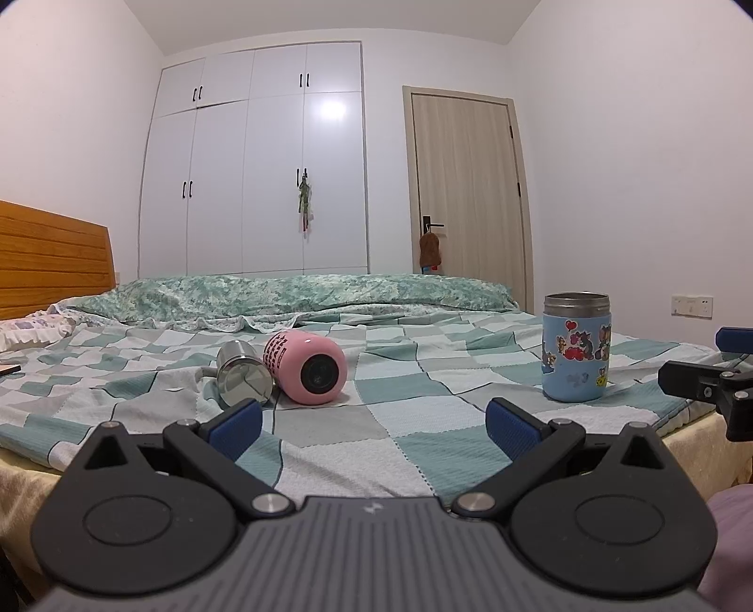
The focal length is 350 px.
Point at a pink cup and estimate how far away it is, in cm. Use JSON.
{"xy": [307, 364], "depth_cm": 37.4}
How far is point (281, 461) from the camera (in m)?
0.232
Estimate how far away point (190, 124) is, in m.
2.123
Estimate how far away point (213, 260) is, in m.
2.224
